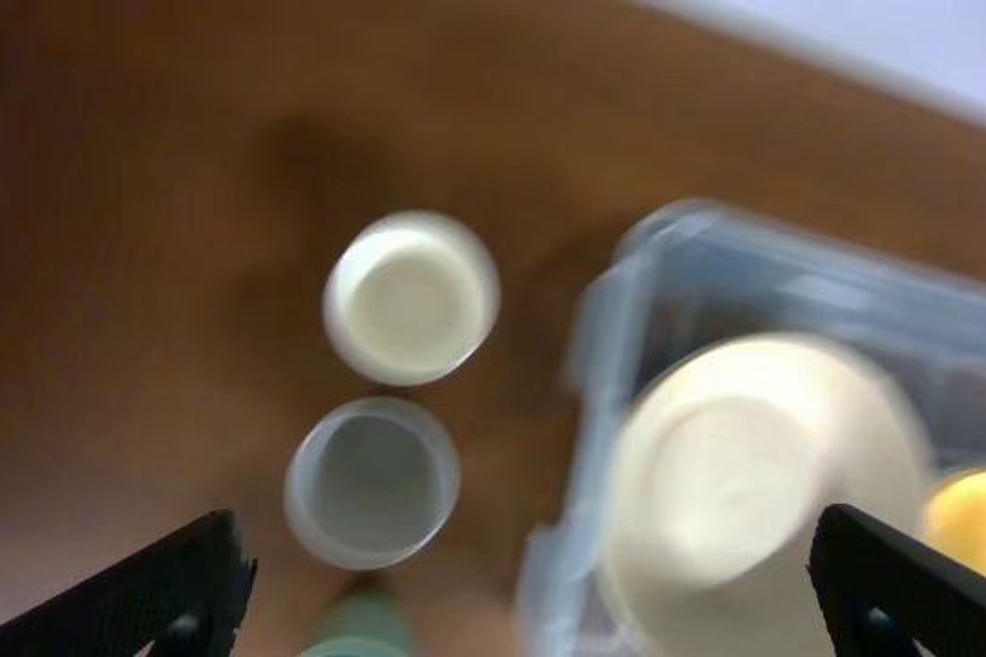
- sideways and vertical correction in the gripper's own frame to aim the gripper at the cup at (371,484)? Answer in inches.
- left 4.0 in, then down 6.8 in
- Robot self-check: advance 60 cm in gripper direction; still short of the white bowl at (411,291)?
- no
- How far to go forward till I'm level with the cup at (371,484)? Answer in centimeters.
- 21.4 cm
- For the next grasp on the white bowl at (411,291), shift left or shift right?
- left
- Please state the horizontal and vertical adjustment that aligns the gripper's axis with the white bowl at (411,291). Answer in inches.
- left 3.0 in, then down 2.6 in
